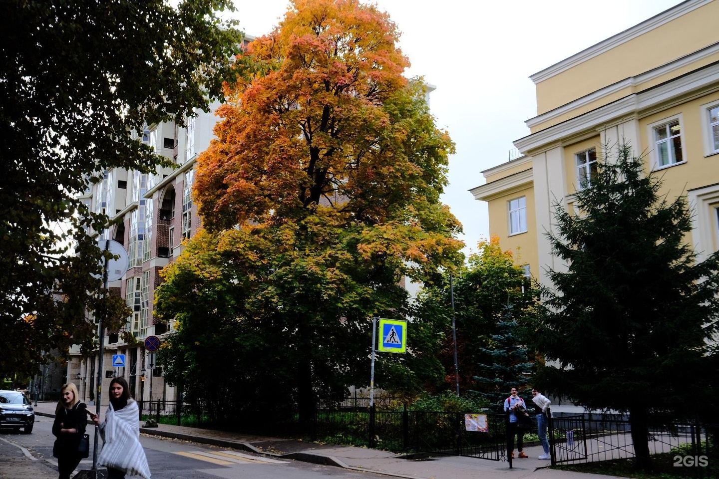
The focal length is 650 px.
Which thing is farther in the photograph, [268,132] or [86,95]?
[268,132]

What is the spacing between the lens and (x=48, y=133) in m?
12.8

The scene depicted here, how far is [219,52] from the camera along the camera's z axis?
42.9 feet

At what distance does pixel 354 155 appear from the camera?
2303 centimetres

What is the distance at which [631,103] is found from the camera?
24.8 meters

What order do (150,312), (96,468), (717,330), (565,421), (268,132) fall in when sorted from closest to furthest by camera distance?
1. (96,468)
2. (717,330)
3. (565,421)
4. (268,132)
5. (150,312)

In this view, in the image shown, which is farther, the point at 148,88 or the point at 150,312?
the point at 150,312

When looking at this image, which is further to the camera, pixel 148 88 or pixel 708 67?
pixel 708 67

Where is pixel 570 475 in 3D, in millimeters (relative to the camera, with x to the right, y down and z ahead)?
(4008, 4472, 12336)

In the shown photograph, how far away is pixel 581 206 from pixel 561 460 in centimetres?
573

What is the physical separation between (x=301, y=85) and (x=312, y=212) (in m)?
4.34

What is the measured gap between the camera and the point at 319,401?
23297mm

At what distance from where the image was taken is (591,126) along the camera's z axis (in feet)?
86.4

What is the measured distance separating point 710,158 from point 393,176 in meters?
11.1

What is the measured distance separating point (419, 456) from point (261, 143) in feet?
38.2

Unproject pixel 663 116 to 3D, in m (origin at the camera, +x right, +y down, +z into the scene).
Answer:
(11.38, -4.61, 24.38)

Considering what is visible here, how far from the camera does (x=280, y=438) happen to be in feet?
66.6

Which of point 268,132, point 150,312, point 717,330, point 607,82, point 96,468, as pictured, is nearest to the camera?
point 96,468

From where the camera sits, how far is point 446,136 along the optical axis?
941 inches

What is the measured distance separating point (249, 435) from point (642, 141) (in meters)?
18.1

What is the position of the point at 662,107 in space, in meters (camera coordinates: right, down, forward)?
(11.30, -4.95, 24.28)

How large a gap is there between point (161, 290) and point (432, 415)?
9966 mm

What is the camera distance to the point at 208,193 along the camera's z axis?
73.8ft
